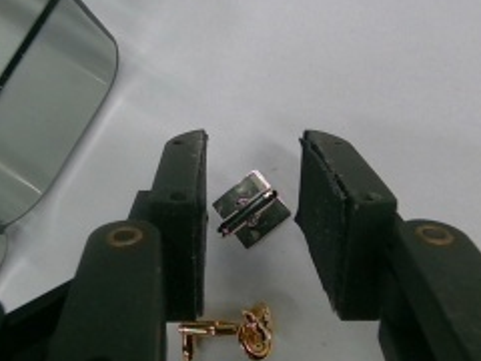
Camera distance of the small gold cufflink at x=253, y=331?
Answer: 11.2 centimetres.
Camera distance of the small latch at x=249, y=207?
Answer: 12.1 centimetres.
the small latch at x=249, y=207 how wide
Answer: Somewhere near 1.9 centimetres.
